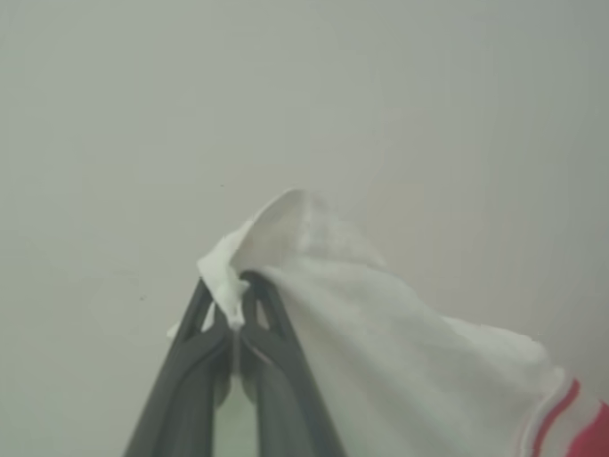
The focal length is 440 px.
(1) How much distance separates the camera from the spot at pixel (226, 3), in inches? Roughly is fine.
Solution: 15
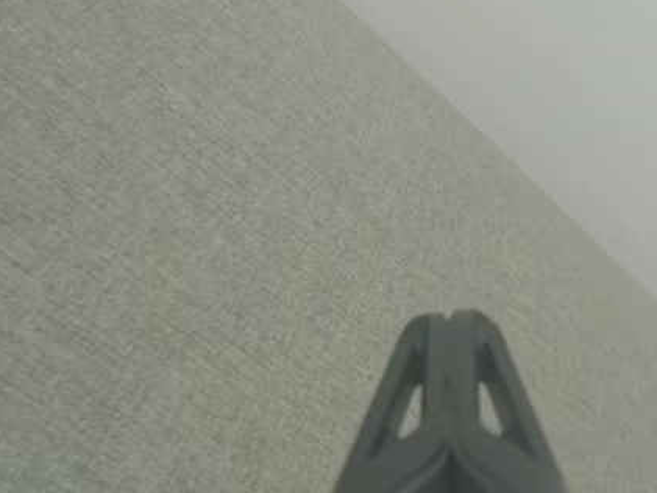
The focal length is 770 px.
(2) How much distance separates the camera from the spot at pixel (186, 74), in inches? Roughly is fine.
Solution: 11
